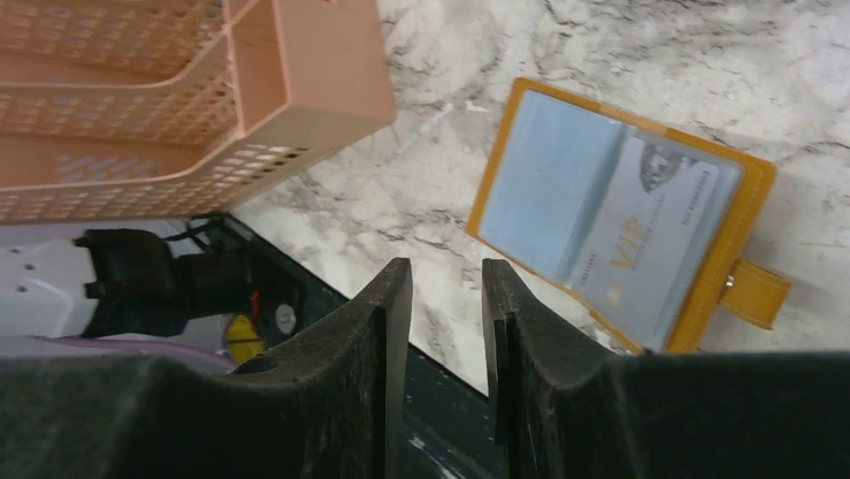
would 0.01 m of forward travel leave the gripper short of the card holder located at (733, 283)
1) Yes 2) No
1

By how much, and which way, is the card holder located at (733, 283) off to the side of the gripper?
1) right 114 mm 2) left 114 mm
1

